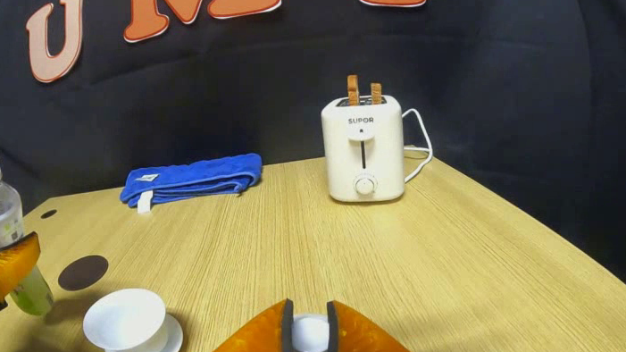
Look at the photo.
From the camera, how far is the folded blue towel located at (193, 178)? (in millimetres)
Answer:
It's about 570 millimeters away.
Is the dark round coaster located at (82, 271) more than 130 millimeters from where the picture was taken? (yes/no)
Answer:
Yes.
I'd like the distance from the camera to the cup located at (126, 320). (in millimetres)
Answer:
The camera is 163 millimeters from the cup located at (126, 320).
